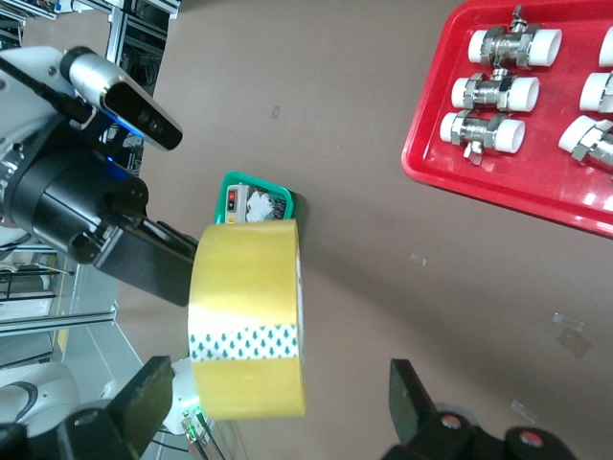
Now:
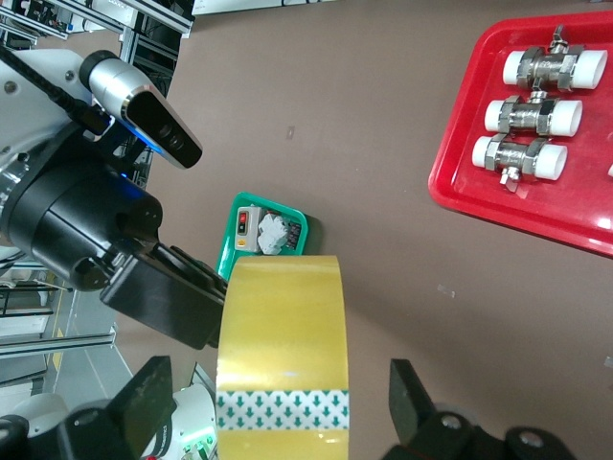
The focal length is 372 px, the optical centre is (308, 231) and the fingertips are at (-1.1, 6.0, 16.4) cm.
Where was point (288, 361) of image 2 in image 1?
[247, 304]
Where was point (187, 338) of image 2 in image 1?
[171, 296]
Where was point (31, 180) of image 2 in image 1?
[26, 167]
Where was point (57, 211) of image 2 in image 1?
[52, 193]
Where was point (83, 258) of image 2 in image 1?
[78, 233]
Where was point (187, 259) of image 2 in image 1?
[171, 231]
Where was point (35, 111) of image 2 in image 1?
[24, 105]
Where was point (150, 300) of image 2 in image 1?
[137, 264]
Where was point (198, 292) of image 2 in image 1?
[179, 257]
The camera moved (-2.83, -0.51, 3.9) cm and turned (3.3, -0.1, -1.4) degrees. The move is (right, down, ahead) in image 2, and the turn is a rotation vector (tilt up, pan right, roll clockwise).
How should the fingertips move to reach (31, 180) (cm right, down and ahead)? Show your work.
In image 1: (26, 167)
Lens distortion: small
With the camera's turn undone = (26, 167) rotated by (-3.3, 0.1, 1.4) degrees = (31, 182)
Parallax in y = 182 - 180 = 2 px, too small to triangulate
Estimated depth ≈ 23.7 cm
Right of the camera ≈ -17.9 cm
Down from the camera ≈ -3.3 cm
From the fingertips = (right, down, depth) - fingertips = (-17.9, -3.3, 23.7) - (-1.1, 6.0, 16.4) = (-16.8, -9.3, 7.3) cm
Is that point where the fingertips would close? no
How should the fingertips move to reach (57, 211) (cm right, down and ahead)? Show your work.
In image 1: (52, 193)
Lens distortion: small
With the camera's turn undone = (52, 193) rotated by (-3.3, 0.1, 1.4) degrees = (55, 208)
Parallax in y = 208 - 211 = -3 px, too small to triangulate
Estimated depth ≈ 24.1 cm
Right of the camera ≈ -16.5 cm
Down from the camera ≈ -1.3 cm
From the fingertips = (right, down, depth) - fingertips = (-16.5, -1.3, 24.1) - (-1.1, 6.0, 16.4) = (-15.4, -7.3, 7.7) cm
Is that point where the fingertips would close? no
